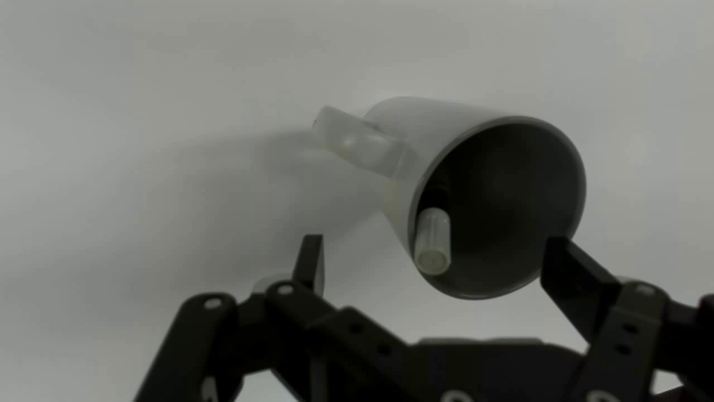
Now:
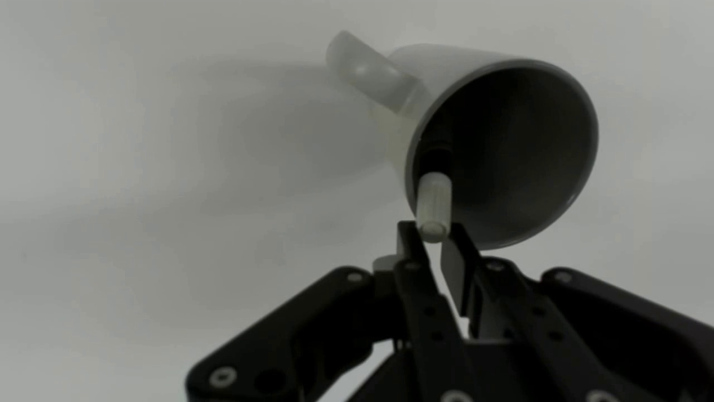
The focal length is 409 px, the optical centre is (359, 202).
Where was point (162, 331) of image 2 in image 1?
out of view
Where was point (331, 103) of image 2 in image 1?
[319, 165]
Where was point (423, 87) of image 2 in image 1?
[413, 150]
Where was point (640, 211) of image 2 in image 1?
[634, 222]
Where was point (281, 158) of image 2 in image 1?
[276, 225]
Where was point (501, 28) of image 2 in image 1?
[473, 72]
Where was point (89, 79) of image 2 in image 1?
[74, 177]
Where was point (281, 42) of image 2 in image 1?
[263, 114]
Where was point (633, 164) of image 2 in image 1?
[620, 179]
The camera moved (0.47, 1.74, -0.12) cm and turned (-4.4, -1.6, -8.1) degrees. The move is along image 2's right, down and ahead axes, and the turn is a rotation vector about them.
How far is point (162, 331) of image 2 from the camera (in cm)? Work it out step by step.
Same point in image 1: out of view, so can't triangulate
Estimated depth ≈ 34.0 cm
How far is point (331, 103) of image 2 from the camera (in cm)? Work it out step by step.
Same point in image 1: (319, 165)
Lens distortion: small
With the camera's turn undone = (319, 165) rotated by (4.4, 1.6, 8.1) degrees = (338, 129)
Shift in y = 129 - 103 = 26 px
Pixels from centre = 129 - 202 = -73 px
Depth = (focal length × move down - pixels from centre × move ahead) / shift = (409 × 1.74 - (-73) × (-0.12)) / 26 = (711.66 - 8.76) / 26 = 702.9 / 26 = 27.0 cm
